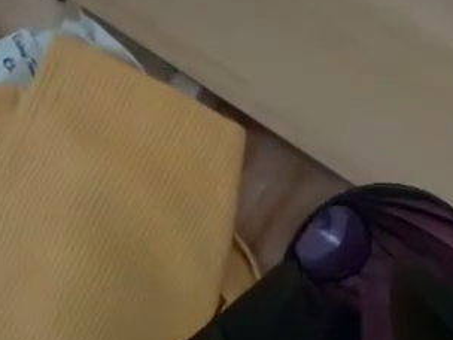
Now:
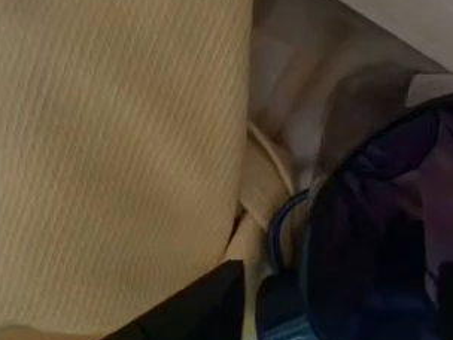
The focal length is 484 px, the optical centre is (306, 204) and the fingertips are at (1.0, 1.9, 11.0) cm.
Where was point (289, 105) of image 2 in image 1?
[261, 224]
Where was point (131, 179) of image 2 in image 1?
[146, 263]
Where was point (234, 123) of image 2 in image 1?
[225, 228]
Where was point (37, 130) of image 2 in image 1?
[83, 225]
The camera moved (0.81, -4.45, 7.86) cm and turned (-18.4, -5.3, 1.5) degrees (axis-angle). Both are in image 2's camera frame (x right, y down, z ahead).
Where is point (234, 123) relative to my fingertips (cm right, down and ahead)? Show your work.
Match in image 1: (225, 228)
Lens distortion: small
Without the rotation = (225, 228) rotated by (18.4, 5.3, -1.5) degrees = (267, 71)
Shift in y = 71 - 123 = -52 px
Pixels from centre = 71 - 204 = -133 px
Depth = (focal length × move down - pixels from centre × move ahead) / shift = (484 × (-4.45) - (-133) × 7.86) / (-52) = (-2153.8 - (-1045.38)) / (-52) = -1108.42 / (-52) = 21.3 cm
Right of the camera = (x - centre x) × depth / focal length = (234 - 306) × 21.3 / 484 = -3.2 cm
Down from the camera = (y - centre y) × depth / focal length = (123 - 204) × 21.3 / 484 = -3.6 cm
From the fingertips = (right, down, depth) - fingertips = (-3.2, -3.6, 21.3) - (1.0, 1.9, 11.0) = (-4.2, -5.5, 10.3) cm
If I closed now, would that point be between the fingertips? no
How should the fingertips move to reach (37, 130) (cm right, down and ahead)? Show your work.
Match in image 1: (83, 225)
Lens distortion: small
Without the rotation = (83, 225) rotated by (18.4, 5.3, -1.5) degrees = (127, 74)
Shift in x = 127 - 37 = 90 px
Pixels from centre = 127 - 306 = -179 px
Depth = (focal length × move right - pixels from centre × move ahead) / shift = (484 × 0.81 - (-179) × 7.86) / 90 = (392.04 - (-1406.94)) / 90 = 1798.98 / 90 = 20.0 cm
Right of the camera = (x - centre x) × depth / focal length = (37 - 306) × 20.0 / 484 = -11.1 cm
Down from the camera = (y - centre y) × depth / focal length = (130 - 204) × 20.0 / 484 = -3.1 cm
From the fingertips = (right, down, depth) - fingertips = (-11.1, -3.1, 20.0) - (1.0, 1.9, 11.0) = (-12.1, -5.0, 9.0) cm
If I closed now, would that point be between the fingertips? no
